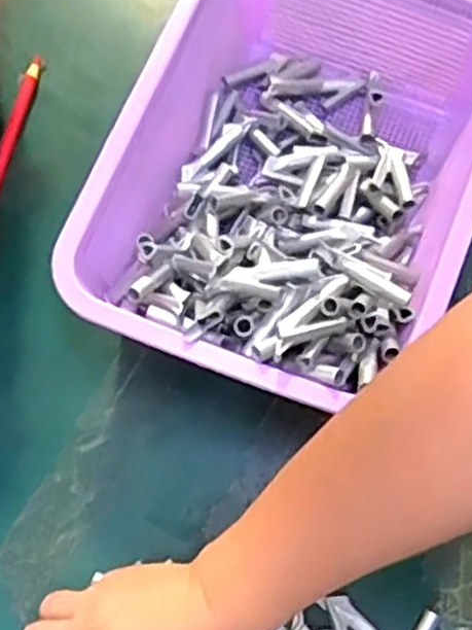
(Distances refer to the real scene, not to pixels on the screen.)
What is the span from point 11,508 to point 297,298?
225 millimetres

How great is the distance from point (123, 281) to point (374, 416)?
218 mm

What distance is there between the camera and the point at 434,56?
551mm

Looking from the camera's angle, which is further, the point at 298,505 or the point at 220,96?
the point at 220,96

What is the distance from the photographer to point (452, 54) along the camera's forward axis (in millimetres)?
542

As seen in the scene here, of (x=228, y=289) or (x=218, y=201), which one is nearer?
(x=228, y=289)

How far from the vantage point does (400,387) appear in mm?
314

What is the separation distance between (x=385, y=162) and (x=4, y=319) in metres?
0.27

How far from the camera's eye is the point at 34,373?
0.51 m

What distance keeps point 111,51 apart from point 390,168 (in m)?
0.23

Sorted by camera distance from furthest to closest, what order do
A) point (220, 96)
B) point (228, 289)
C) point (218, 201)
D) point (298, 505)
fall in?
point (220, 96) > point (218, 201) > point (228, 289) > point (298, 505)

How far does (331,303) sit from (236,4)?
0.24 meters

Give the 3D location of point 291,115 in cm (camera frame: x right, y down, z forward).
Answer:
(3.8, -13.2, 55.2)

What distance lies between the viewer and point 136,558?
459mm

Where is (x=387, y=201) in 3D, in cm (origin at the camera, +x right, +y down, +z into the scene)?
(9.9, -7.1, 51.7)

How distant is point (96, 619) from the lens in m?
0.38

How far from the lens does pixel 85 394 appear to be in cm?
49.8

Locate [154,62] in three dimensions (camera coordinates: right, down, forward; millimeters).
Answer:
(-50, -152, 507)

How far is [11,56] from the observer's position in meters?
0.58

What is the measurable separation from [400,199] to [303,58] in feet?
0.48

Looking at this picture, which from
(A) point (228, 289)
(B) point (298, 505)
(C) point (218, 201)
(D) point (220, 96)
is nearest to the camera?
(B) point (298, 505)

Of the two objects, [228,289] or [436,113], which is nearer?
[228,289]

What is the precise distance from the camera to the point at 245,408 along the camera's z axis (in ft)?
1.61
